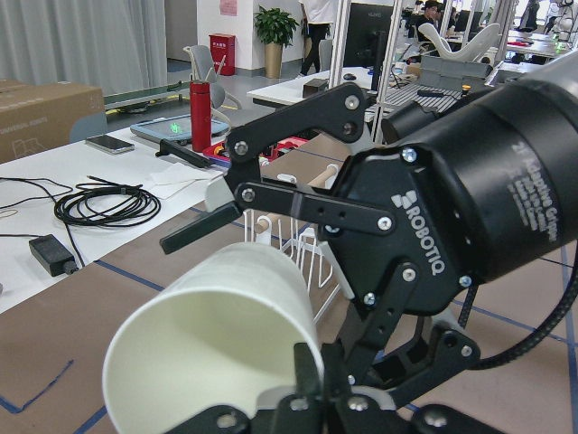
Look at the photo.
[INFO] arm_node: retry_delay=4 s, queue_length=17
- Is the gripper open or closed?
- Open
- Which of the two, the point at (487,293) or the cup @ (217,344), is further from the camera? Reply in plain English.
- I think the point at (487,293).
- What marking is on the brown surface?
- It has blue lines on it.
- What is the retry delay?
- 4 s
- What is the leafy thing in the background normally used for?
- Decorating a room
